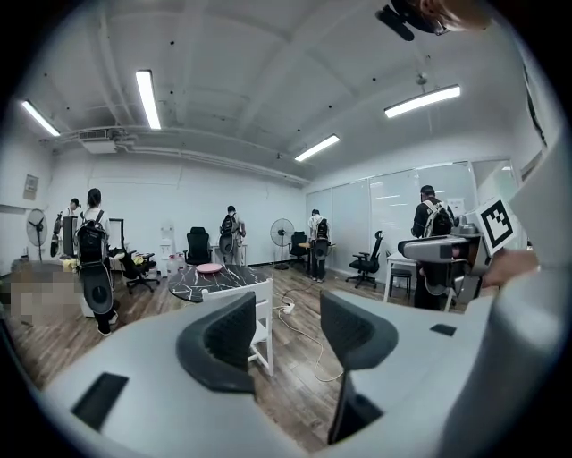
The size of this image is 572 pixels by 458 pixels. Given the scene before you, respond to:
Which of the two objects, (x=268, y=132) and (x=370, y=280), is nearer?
(x=370, y=280)

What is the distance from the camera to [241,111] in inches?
94.07

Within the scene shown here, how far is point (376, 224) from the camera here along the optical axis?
105.98 inches

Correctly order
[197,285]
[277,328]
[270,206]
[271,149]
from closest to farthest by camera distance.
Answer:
[197,285] → [277,328] → [271,149] → [270,206]

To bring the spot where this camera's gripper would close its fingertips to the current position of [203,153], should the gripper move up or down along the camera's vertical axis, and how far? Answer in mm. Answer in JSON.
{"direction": "up", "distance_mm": 1710}

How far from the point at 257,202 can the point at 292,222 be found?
134.6cm

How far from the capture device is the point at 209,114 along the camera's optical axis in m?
2.322

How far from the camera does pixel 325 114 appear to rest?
2456 mm

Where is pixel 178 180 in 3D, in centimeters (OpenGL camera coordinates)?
(-263.9, 115.0, -264.0)

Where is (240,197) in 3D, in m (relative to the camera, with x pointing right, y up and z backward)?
(-1.291, 0.845, -3.569)

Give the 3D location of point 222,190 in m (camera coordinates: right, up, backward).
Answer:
(-1.698, 0.969, -3.287)

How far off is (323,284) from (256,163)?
3761 mm

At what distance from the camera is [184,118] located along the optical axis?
7.080 feet

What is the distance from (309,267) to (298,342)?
2523 mm

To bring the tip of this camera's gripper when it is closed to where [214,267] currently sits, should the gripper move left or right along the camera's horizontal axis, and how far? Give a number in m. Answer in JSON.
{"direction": "left", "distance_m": 0.723}

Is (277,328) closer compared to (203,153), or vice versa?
(277,328)

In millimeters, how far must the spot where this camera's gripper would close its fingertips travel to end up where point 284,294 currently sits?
2342

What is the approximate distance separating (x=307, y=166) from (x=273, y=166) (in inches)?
49.72

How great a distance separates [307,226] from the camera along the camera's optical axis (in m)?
4.661

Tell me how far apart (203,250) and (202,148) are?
8.740ft

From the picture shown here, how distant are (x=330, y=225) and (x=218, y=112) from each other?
4.050 m

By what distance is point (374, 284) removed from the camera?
2364 mm

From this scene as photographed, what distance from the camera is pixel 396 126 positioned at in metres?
2.115

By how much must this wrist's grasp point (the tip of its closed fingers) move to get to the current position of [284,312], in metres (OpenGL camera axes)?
(-0.048, -1.094, -1.537)

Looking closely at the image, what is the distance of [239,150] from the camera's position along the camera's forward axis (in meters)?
3.490

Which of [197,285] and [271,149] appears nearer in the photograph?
[197,285]

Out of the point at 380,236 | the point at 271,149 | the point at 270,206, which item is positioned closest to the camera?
the point at 380,236
